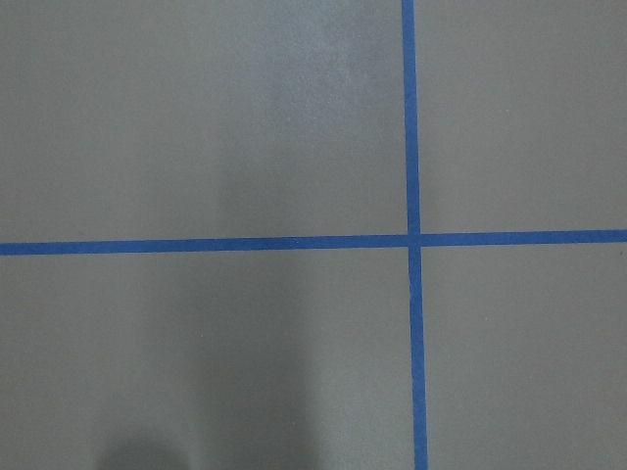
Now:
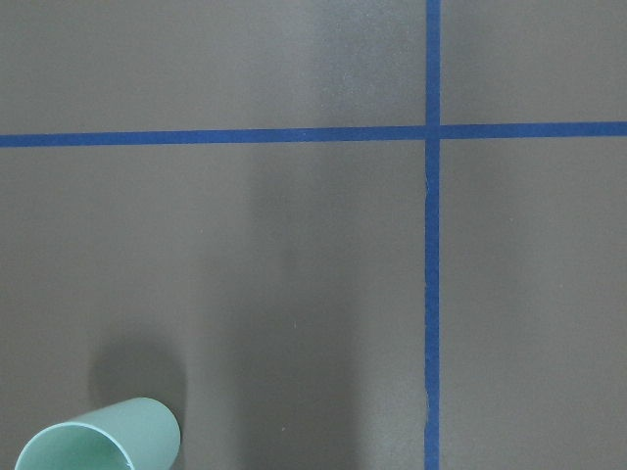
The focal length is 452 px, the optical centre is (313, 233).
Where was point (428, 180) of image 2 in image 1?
[411, 283]
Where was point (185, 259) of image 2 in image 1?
[186, 362]
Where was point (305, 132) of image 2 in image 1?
[297, 239]
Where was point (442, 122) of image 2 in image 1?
[422, 231]
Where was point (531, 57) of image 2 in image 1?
[497, 171]
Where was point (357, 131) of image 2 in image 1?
[345, 238]
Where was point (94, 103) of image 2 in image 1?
[91, 211]
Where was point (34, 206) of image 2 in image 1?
[32, 313]
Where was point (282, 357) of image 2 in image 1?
[282, 453]
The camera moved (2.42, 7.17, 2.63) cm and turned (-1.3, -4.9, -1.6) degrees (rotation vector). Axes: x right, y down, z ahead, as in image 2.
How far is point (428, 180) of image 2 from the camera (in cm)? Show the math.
Same point in image 1: (411, 283)
Lens distortion: small
With the camera's turn undone = (411, 283) rotated by (1.3, 4.9, 1.6) degrees = (451, 277)
Disparity in y = 277 − 180 = 97 px
Pixels from centre = 277 − 233 = 44 px
Depth = (focal length × move down − pixels from centre × move ahead) / disparity = (452 × 7.17 − 44 × 2.63) / 97 = (3240.84 − 115.72) / 97 = 3125.12 / 97 = 32.2 cm
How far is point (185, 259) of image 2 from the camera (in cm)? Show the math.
Same point in image 1: (186, 362)
Lens distortion: small
With the camera's turn undone = (186, 362) rotated by (1.3, 4.9, 1.6) degrees = (224, 346)
Disparity in y = 346 − 259 = 87 px
Pixels from centre = 346 − 233 = 113 px
Depth = (focal length × move down − pixels from centre × move ahead) / disparity = (452 × 7.17 − 113 × 2.63) / 87 = (3240.84 − 297.19) / 87 = 2943.65 / 87 = 33.8 cm
